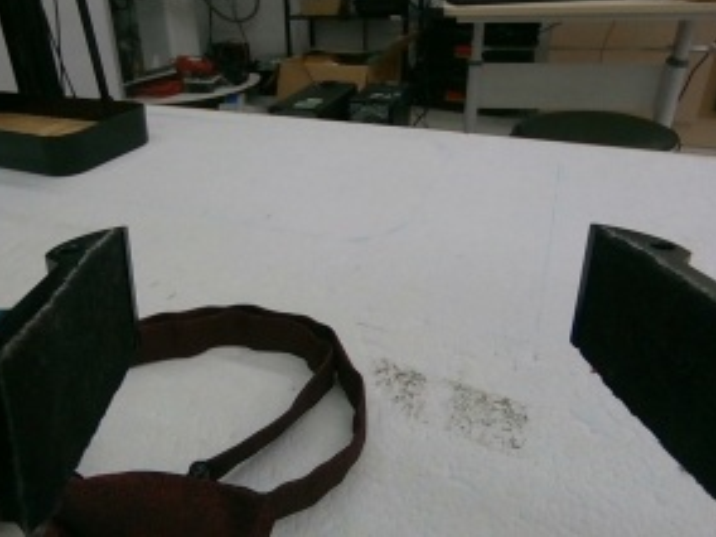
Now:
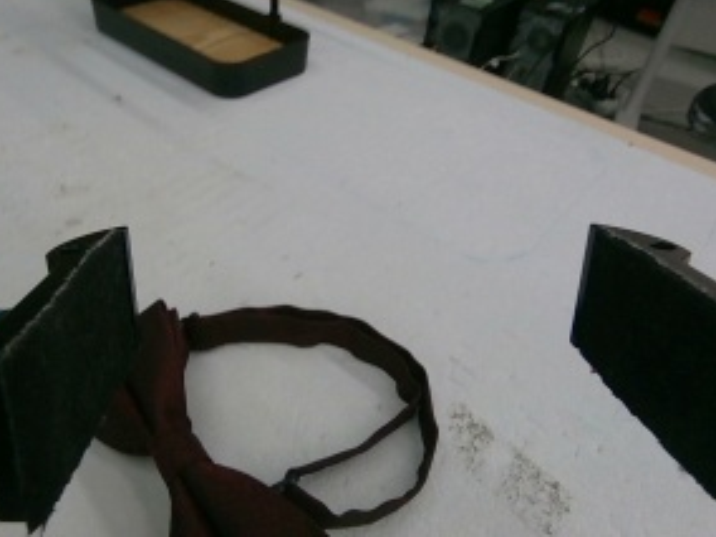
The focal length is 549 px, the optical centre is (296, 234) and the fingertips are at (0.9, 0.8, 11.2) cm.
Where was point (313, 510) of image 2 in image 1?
[235, 496]
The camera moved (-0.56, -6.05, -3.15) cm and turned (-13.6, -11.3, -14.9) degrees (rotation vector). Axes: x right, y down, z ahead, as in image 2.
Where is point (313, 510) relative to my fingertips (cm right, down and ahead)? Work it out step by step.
In image 1: (235, 496)
Lens distortion: small
With the camera's turn undone = (235, 496) rotated by (13.6, 11.3, 14.9) degrees = (300, 340)
Shift in y = 340 - 510 = -170 px
Pixels from centre = 340 - 234 = 106 px
Depth = (focal length * move down - pixels from centre * move ahead) / shift = (549 * (-6.05) - 106 * (-3.15)) / (-170) = (-3321.45 - (-333.9)) / (-170) = -2987.55 / (-170) = 17.6 cm
Right of the camera = (x - centre x) * depth / focal length = (313 - 296) * 17.6 / 549 = 0.5 cm
Down from the camera = (y - centre y) * depth / focal length = (510 - 234) * 17.6 / 549 = 8.8 cm
From the fingertips = (right, down, depth) - fingertips = (0.5, 8.8, 17.6) - (0.9, 0.8, 11.2) = (-0.4, 8.0, 6.4) cm
Between the fingers? no
